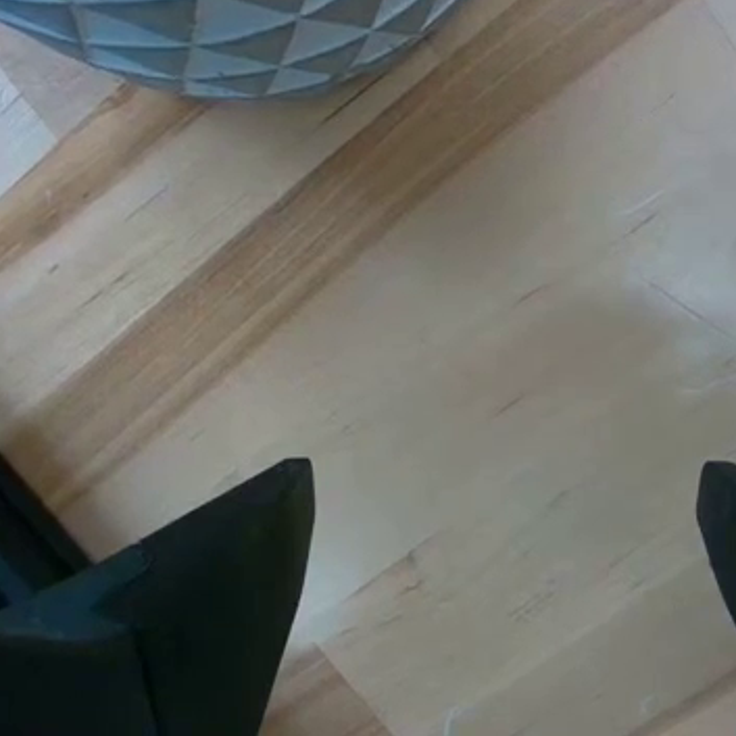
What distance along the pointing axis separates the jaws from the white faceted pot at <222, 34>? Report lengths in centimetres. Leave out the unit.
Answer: 2.0
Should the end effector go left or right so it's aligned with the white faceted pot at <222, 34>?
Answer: left
